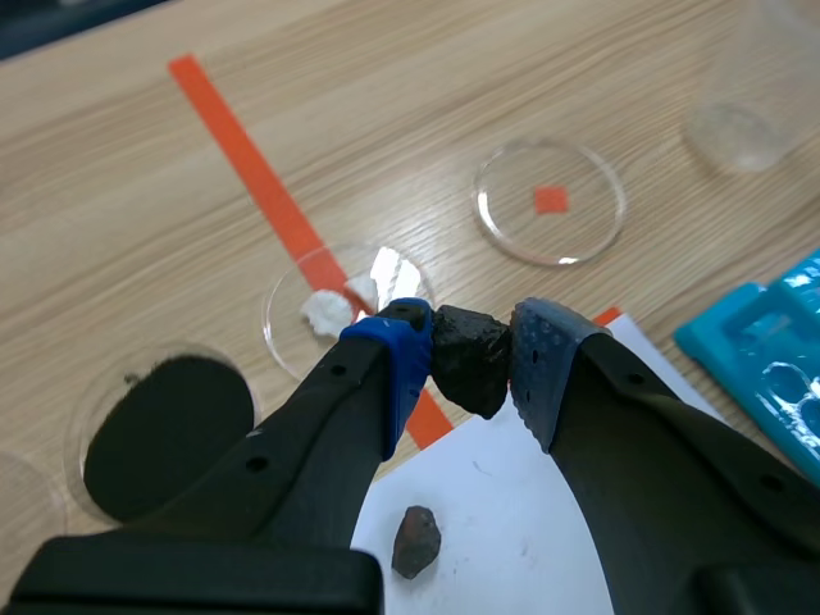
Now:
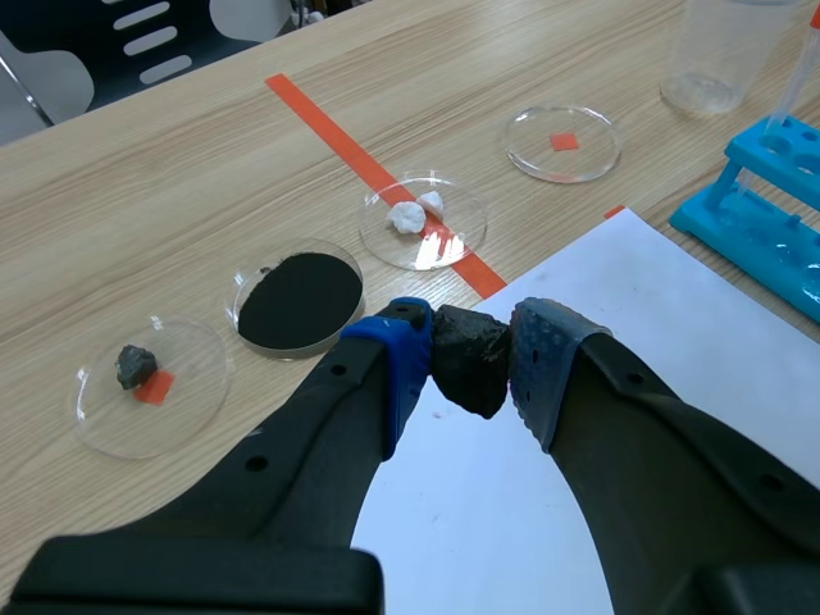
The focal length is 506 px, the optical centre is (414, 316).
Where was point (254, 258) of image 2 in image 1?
[118, 357]
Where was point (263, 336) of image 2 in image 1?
[115, 485]
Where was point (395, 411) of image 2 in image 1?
on the gripper
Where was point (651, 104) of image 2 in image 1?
[669, 147]
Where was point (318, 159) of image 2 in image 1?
[223, 200]
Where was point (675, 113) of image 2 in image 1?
[699, 164]
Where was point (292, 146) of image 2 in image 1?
[191, 175]
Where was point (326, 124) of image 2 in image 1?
[239, 143]
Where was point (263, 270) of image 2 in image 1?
[128, 380]
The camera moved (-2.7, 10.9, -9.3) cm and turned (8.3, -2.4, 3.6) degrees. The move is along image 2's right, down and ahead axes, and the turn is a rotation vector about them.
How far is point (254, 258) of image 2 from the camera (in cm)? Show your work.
Match in image 1: (118, 357)
Lens distortion: small
Corrected for the turn = (118, 357) rotated by (-8.3, 2.4, -3.6) degrees = (144, 448)
Disparity in y = 448 - 258 = 190 px
Pixels from centre = 448 - 316 = 132 px
Depth = (focal length * move down - pixels from centre * move ahead) / disparity = (506 * 10.9 - 132 * (-9.3)) / 190 = (5515.4 - (-1227.6)) / 190 = 6743 / 190 = 35.5 cm
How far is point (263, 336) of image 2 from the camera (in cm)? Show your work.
Match in image 1: (115, 485)
Lens distortion: small
Corrected for the turn = (115, 485) rotated by (-8.3, 2.4, -3.6) degrees = (139, 585)
Disparity in y = 585 - 336 = 249 px
Pixels from centre = 585 - 316 = 269 px
Depth = (focal length * move down - pixels from centre * move ahead) / disparity = (506 * 10.9 - 269 * (-9.3)) / 249 = (5515.4 - (-2501.7)) / 249 = 8017.1 / 249 = 32.2 cm
